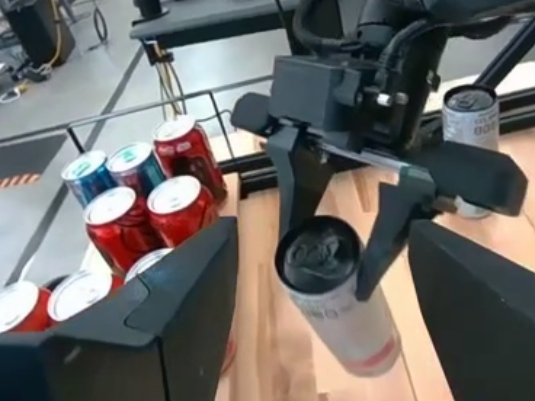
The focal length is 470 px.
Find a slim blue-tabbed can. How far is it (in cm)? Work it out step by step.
Location: (85, 175)
Opposite edges: (70, 189), (106, 165)
Size in pixels = sqrt((106 - 70)^2 + (189 - 165)^2) = 43 px
Actual size ≈ 4.7 cm
Distance from the camera = focal length * actual size / size in pixels = 470 * 4.7 / 43 = 51.4 cm
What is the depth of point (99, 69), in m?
3.903
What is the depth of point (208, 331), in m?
0.078
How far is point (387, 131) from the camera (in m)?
0.264
